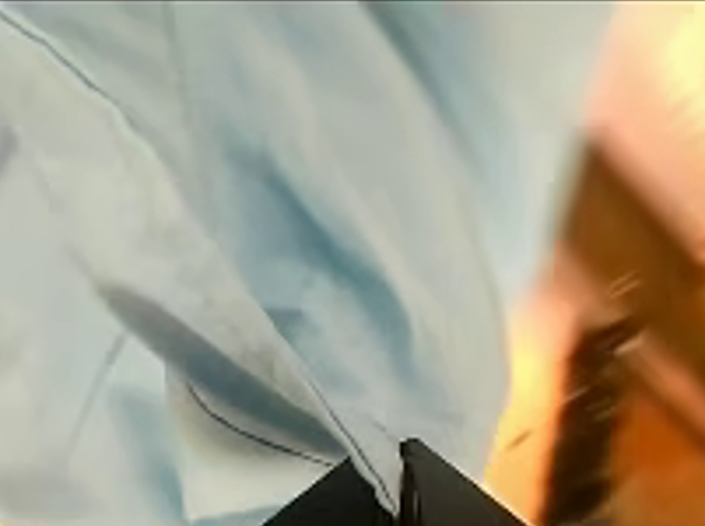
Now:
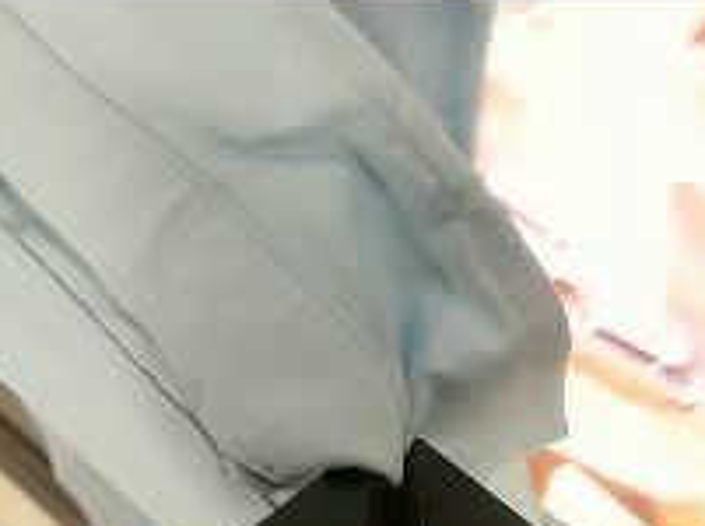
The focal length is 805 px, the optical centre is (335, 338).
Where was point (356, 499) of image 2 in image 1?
on the gripper
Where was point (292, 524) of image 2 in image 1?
on the gripper
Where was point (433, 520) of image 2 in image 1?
on the gripper
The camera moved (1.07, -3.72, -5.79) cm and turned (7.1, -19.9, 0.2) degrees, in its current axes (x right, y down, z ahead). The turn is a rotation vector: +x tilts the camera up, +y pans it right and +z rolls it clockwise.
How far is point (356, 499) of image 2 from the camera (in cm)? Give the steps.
In image 1: it moves with the camera, so can't triangulate
Depth: about 13.2 cm
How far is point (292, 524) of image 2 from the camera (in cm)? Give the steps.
In image 1: it moves with the camera, so can't triangulate
Depth: about 12.0 cm
